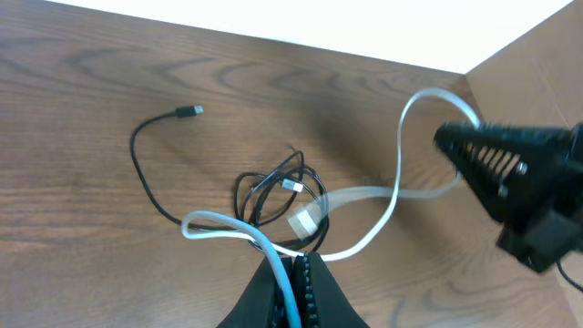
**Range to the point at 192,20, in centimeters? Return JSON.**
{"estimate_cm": 51.4}

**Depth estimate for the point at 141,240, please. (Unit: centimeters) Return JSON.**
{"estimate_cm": 36.9}

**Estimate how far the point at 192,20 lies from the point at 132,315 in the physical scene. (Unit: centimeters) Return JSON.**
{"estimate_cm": 46.1}

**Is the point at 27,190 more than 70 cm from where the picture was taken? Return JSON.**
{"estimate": false}

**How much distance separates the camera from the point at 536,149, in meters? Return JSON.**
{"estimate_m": 0.177}

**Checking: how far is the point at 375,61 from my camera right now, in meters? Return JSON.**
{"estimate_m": 0.739}

